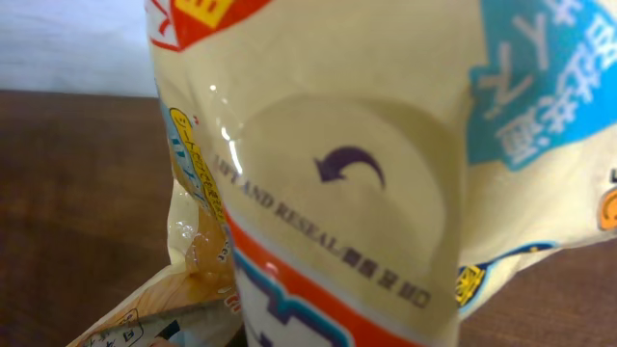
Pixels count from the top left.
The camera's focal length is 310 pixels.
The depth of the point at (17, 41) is 32.7 centimetres.
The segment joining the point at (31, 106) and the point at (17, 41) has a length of 9.2 centimetres.
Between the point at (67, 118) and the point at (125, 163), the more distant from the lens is the point at (67, 118).
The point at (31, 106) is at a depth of 38.9 centimetres.
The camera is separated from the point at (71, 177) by 30.2 centimetres.
